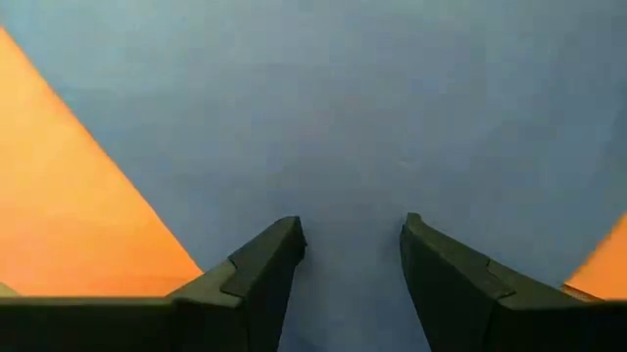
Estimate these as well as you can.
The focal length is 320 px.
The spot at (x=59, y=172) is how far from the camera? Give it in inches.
approximately 4 inches
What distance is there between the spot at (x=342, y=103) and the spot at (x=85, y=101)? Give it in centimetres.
approximately 9 centimetres
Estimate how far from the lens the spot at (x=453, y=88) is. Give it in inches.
approximately 5 inches
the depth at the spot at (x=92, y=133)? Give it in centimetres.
approximately 11 centimetres
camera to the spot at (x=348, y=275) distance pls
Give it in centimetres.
approximately 11 centimetres
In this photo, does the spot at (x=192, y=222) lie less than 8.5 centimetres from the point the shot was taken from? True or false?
false
